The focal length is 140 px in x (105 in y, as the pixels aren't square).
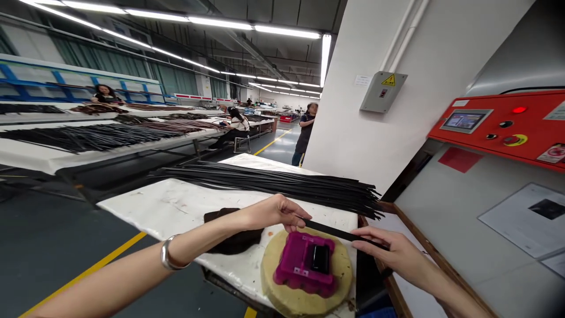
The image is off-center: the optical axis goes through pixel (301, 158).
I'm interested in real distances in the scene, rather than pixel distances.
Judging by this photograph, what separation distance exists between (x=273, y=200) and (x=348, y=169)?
3.535ft

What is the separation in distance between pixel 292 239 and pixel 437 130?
1191mm

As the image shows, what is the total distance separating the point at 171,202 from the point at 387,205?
1.453 m

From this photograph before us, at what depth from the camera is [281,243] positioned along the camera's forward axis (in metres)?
0.329

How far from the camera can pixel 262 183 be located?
0.605 meters

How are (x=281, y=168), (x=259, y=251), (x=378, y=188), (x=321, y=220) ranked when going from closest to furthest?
(x=259, y=251) < (x=321, y=220) < (x=281, y=168) < (x=378, y=188)

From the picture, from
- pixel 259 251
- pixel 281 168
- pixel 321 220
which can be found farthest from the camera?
pixel 281 168

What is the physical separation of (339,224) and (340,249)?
139mm

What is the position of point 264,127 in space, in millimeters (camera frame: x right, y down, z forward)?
(-1324, -1474, 5143)

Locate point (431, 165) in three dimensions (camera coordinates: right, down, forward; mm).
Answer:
(975, 69, 1056)

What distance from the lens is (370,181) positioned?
1266mm

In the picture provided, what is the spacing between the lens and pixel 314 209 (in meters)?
0.525

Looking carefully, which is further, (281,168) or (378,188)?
(378,188)

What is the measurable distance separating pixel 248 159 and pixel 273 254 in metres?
0.643

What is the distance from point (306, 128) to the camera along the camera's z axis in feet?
7.372

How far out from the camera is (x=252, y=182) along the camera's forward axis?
60.7cm

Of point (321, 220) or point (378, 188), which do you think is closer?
point (321, 220)

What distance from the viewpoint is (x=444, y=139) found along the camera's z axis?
2.899 ft

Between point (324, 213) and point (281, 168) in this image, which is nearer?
point (324, 213)

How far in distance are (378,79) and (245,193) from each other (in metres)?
1.003

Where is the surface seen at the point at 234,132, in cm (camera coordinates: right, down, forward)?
(-128.2, -67.9, 275.3)

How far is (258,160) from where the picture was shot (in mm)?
841

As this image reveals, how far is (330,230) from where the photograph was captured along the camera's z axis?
26.2 cm
